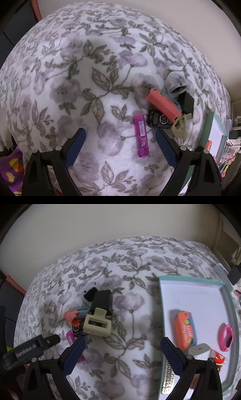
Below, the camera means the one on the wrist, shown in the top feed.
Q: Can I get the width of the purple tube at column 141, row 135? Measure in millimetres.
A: 19 millimetres
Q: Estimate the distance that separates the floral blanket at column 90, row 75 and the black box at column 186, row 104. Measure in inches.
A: 8.1 inches
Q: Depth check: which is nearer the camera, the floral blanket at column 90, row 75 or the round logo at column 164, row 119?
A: The round logo
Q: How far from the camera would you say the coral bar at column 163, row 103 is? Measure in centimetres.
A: 13.7 centimetres
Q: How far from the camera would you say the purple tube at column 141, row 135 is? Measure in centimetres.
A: 15.2 centimetres
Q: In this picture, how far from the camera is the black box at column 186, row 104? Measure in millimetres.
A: 157 millimetres
